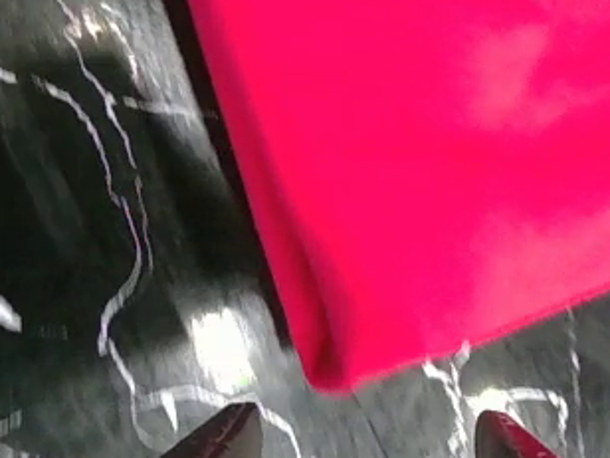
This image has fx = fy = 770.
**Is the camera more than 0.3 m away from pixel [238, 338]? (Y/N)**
N

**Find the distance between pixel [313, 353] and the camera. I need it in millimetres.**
about 163 mm

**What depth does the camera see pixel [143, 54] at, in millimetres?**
about 147 mm

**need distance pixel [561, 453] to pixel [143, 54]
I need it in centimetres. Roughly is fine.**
about 17 cm

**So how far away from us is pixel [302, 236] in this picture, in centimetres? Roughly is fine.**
about 14 cm

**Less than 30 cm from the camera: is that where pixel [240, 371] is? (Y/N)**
Y

